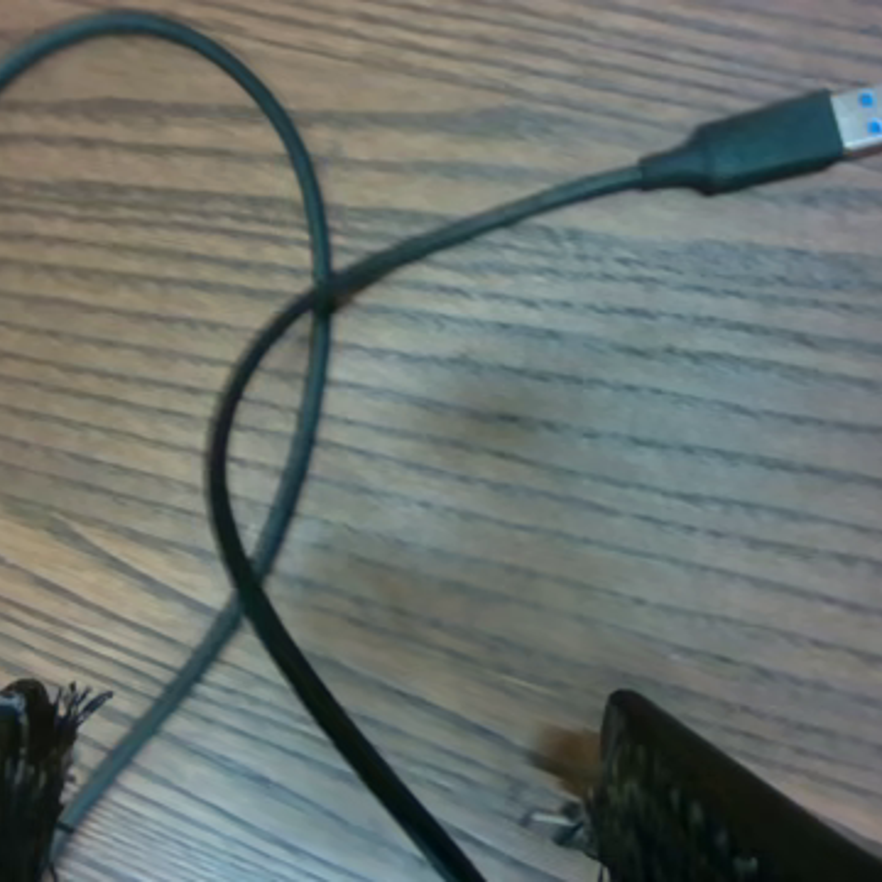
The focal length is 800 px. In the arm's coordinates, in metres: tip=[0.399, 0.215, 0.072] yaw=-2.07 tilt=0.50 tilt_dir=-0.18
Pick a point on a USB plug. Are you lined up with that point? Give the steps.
USB plug: at (780, 143)
Going straight down, the gripper lands at: (402, 612)
Offset right in the image ≈ 0.076 m
Offset up in the image ≈ 0.097 m
Image right, in the arm's axes = (cos(yaw), sin(yaw)) = (cos(-2.07), sin(-2.07)) = (-0.479, -0.878)
Image up, in the arm's axes = (-sin(yaw), cos(yaw)) = (0.878, -0.479)
Move = offset right · image right + offset up · image up = 0.076 · (-0.479, -0.878) + 0.097 · (0.878, -0.479) = (0.049, -0.113) m
New position = tip + move = (0.399, 0.215) + (0.049, -0.113) = (0.448, 0.102) m
Length of the move = √(0.049² + (-0.113)²) = 0.123 m
Lined up (within 0.02 m)? 0.123 ≥ 0.02, so no
